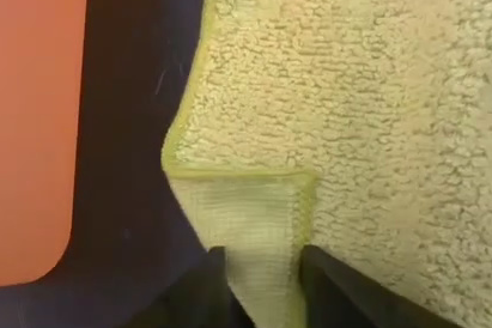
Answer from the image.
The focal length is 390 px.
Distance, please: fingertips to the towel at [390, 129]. About 4.9 cm.
